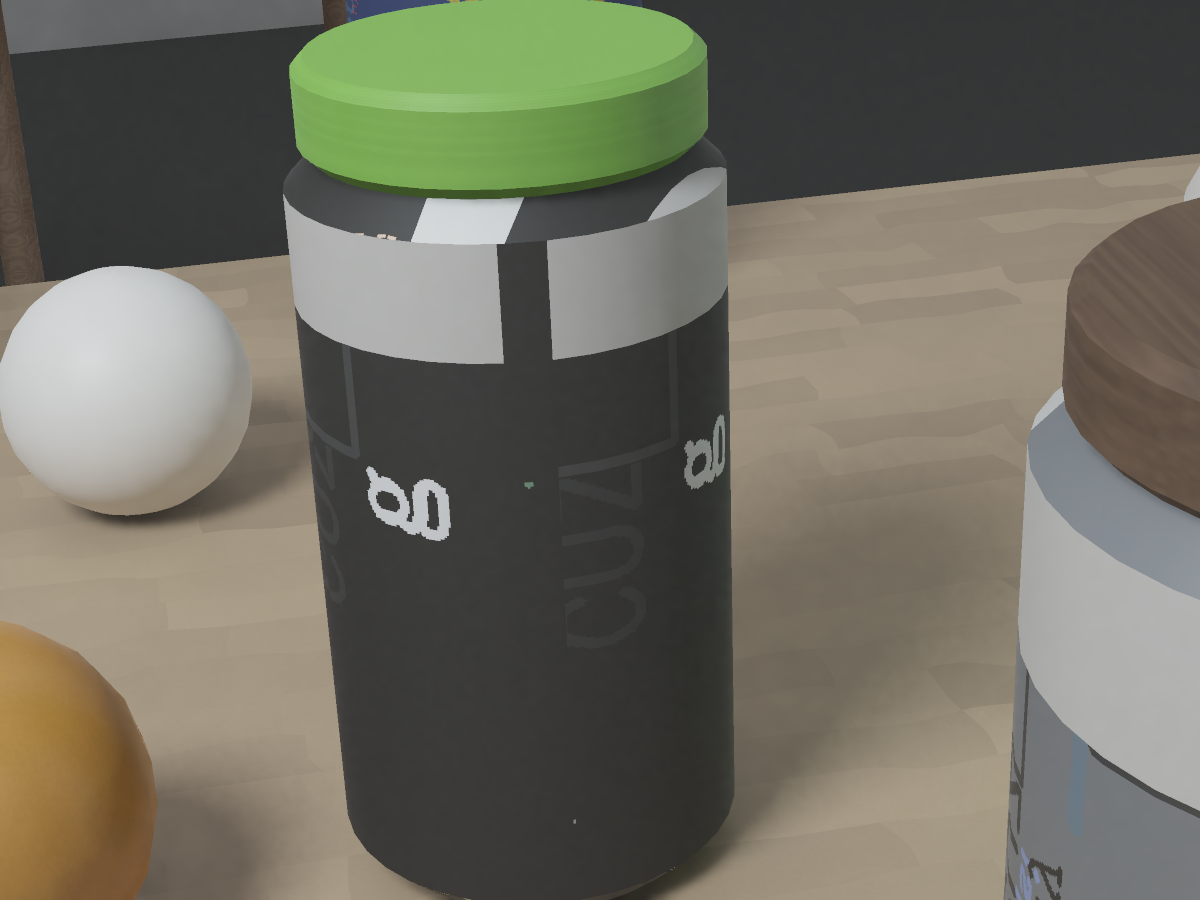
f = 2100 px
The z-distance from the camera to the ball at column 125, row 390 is 45.3 cm.
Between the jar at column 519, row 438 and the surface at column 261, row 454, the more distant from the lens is the surface at column 261, row 454.
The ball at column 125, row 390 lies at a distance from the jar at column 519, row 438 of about 17.5 cm.
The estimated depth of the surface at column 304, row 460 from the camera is 51.1 cm.
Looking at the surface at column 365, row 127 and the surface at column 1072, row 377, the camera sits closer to the surface at column 1072, row 377.
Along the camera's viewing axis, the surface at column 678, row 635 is 32.8 cm out.
